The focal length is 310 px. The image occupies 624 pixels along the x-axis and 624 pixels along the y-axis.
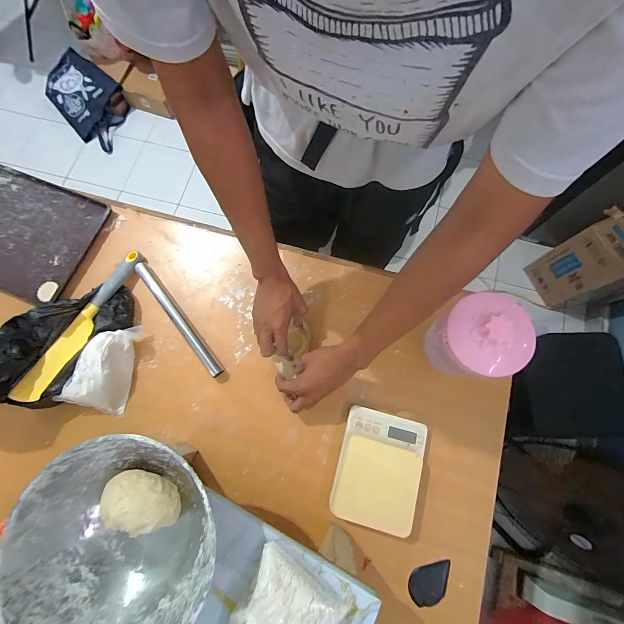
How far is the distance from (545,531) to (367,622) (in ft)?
3.78

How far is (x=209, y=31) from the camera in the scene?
278mm

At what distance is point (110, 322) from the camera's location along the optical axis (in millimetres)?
574

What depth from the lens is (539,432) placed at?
0.96m

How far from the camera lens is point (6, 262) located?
64.5 centimetres

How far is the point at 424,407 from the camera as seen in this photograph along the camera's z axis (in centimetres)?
58.0

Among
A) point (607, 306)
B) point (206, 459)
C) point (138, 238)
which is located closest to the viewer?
point (206, 459)

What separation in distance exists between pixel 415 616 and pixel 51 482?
1.804 ft

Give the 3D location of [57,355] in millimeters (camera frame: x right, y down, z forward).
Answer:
(-443, 76, 549)

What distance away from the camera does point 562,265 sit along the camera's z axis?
1.20 metres

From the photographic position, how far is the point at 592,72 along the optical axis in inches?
7.00

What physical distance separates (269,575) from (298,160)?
1.820ft

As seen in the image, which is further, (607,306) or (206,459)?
(607,306)

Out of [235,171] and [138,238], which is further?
[138,238]

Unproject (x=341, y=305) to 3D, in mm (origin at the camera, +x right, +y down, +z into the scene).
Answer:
(59, -14, 617)

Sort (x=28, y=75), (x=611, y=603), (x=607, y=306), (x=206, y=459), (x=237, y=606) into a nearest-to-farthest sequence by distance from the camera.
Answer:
(x=237, y=606) < (x=206, y=459) < (x=611, y=603) < (x=607, y=306) < (x=28, y=75)

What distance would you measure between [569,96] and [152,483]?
20.17 inches

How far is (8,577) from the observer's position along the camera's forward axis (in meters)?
0.32

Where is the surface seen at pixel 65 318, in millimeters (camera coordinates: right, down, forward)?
(-440, 12, 563)

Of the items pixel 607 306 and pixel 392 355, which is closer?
pixel 392 355

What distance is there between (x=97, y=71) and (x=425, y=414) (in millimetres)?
2124

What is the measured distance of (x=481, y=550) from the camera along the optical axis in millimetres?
499

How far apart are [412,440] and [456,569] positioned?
20.0cm
